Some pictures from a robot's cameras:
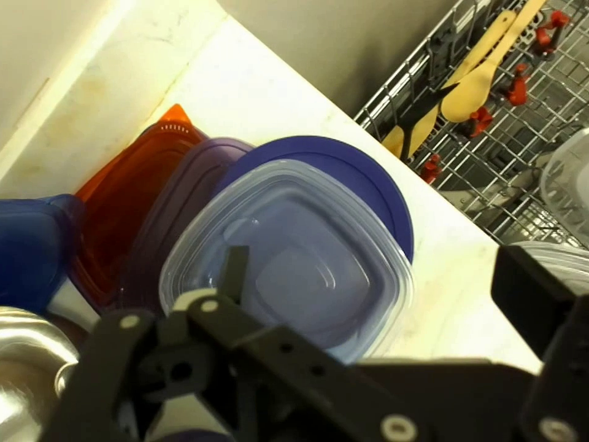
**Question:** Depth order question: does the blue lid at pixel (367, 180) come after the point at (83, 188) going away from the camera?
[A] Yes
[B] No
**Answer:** B

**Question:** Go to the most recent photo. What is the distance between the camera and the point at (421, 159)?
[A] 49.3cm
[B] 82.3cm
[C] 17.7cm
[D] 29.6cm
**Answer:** B

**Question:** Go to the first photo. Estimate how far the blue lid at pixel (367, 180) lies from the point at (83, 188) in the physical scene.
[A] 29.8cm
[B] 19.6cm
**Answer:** A

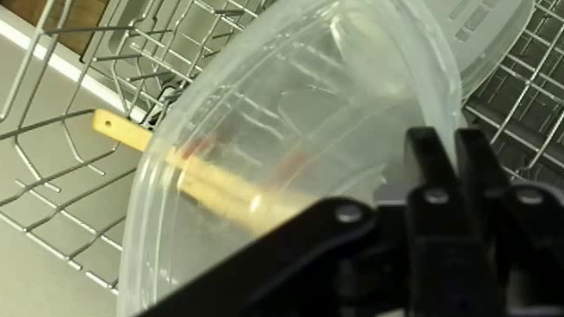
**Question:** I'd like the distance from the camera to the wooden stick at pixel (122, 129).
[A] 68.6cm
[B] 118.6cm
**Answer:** A

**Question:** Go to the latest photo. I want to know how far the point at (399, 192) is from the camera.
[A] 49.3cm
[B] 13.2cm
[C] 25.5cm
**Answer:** B

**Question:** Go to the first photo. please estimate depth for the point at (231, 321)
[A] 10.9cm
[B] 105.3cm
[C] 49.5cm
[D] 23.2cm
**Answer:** A

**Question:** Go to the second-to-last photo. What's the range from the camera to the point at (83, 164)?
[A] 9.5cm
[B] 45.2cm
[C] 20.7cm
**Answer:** B

